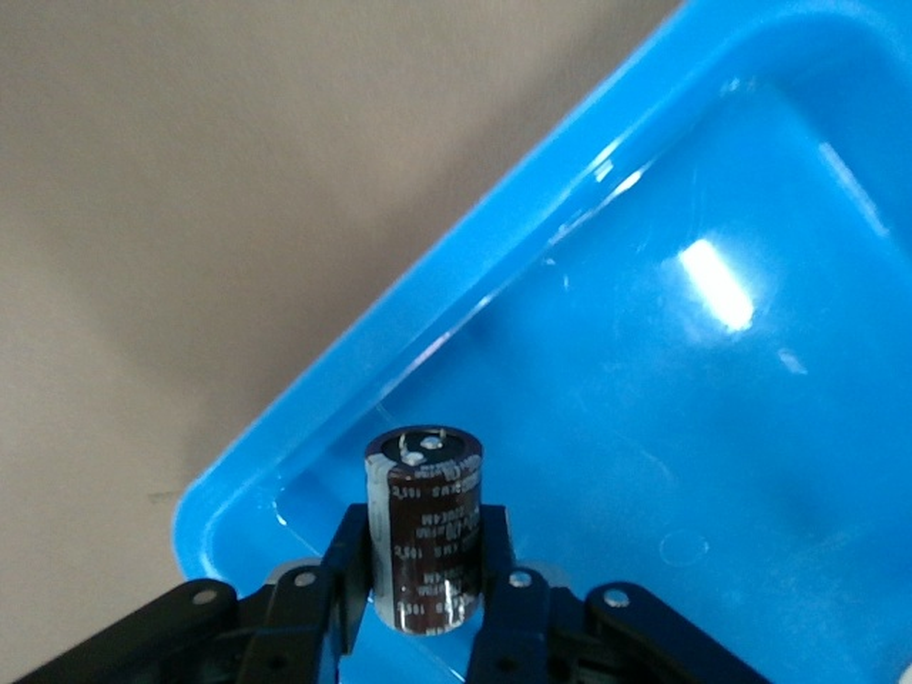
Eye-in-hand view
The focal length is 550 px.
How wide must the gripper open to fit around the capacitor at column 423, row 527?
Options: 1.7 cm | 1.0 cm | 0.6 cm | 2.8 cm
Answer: 2.8 cm
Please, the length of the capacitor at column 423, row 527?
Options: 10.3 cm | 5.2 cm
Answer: 5.2 cm
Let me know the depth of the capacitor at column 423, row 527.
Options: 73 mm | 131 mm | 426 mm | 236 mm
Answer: 131 mm
